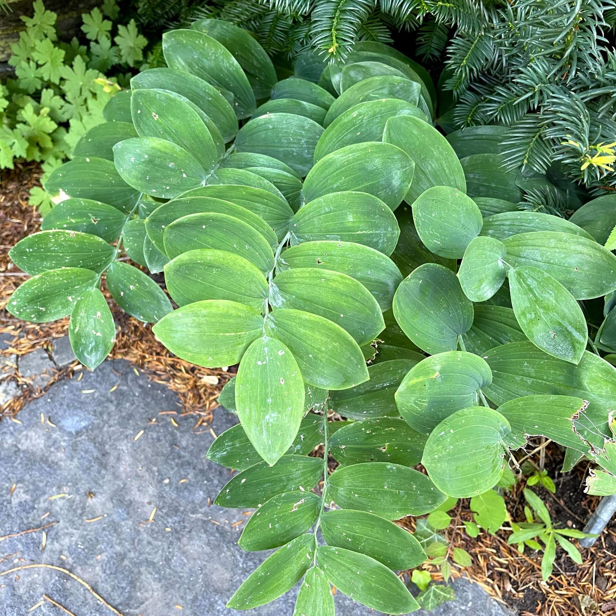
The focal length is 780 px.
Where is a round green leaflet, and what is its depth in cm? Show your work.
Location: (269, 397)
Edges: (266, 336), (273, 463)
Span in pixels = sqrt((273 - 266)^2 + (463 - 336)^2) = 127 px
Physical span ≈ 10.0 cm
Depth = focal length * physical span / span in pixels = 780 * 10.0 / 127 = 61.4 cm
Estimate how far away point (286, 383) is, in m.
0.611
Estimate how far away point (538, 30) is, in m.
0.695
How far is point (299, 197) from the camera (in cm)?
76.9
